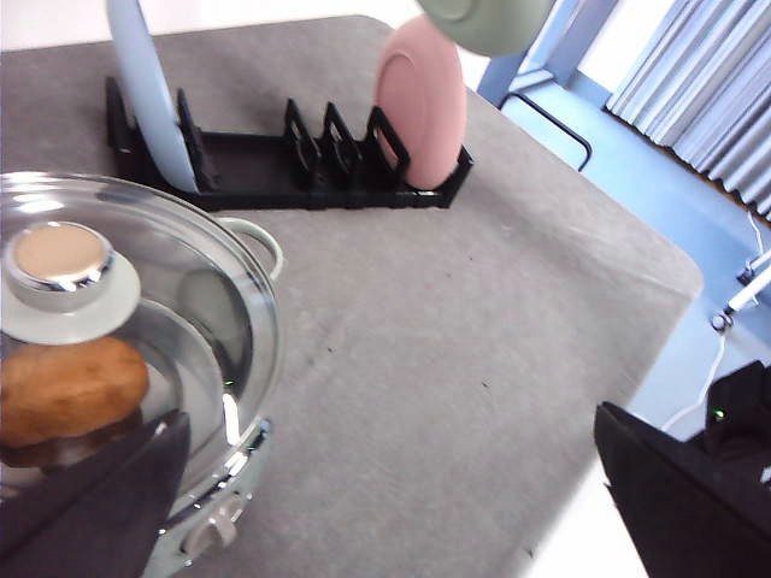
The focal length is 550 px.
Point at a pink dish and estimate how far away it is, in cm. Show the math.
Pixel: (418, 89)
Edges: (405, 24), (439, 184)
Apparent size = √((439 − 405)² + (184 − 24)²) = 164 px
Physical size ≈ 18.2 cm
Distance from the camera = focal length × physical size / apparent size = 550 × 18.2 / 164 = 61.0 cm
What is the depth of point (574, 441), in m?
0.56
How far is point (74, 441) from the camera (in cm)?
34.5
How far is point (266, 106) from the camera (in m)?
0.76
